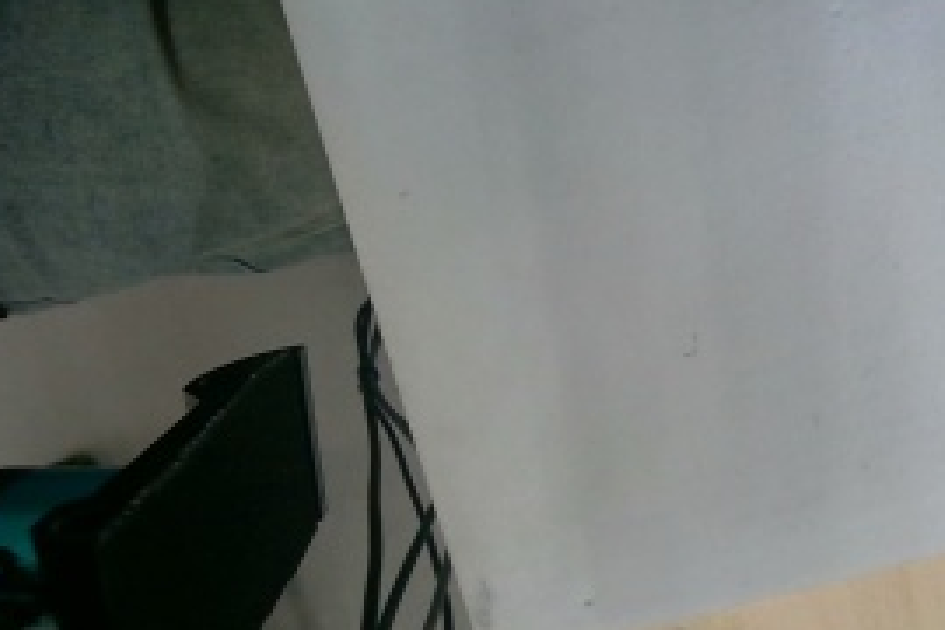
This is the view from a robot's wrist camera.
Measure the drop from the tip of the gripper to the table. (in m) Approx. 0.138 metres
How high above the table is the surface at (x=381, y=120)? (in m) Approx. 0.000 metres
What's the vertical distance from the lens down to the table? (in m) Approx. 0.246 metres
